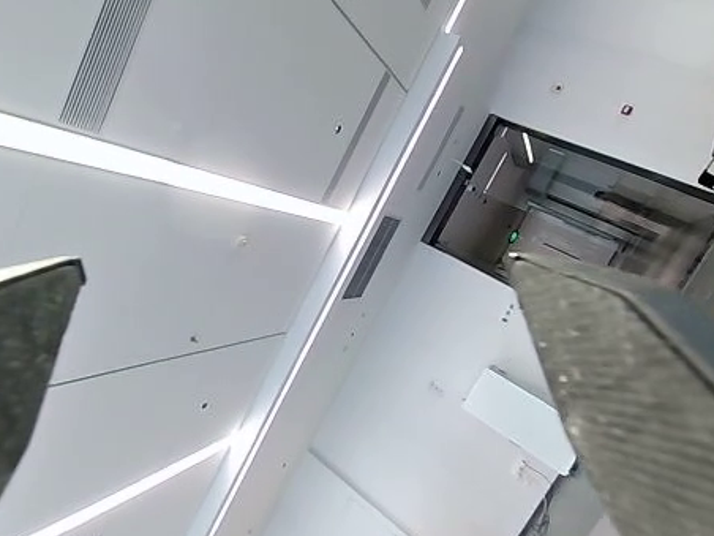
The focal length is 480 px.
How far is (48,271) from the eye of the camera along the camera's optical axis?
7.5 centimetres

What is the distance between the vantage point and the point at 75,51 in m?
1.468

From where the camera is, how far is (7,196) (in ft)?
4.804

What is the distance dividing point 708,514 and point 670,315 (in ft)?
0.073

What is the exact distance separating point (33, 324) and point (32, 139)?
174.6 cm

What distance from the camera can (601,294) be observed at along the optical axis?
0.070m

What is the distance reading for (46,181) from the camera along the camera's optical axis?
1.548 m

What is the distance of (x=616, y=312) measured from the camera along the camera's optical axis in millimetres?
67

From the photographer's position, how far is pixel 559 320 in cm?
7.8

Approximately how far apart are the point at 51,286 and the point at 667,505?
91mm

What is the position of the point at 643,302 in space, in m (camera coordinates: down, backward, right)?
(0.004, -0.065, 0.037)

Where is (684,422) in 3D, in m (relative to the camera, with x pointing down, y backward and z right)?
(0.017, -0.056, 0.037)

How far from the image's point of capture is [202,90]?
1.922 meters

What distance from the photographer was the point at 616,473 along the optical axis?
6.6 cm

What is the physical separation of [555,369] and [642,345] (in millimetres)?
19

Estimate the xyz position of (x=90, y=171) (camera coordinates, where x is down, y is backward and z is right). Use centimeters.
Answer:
(-34.6, -165.8, -95.5)
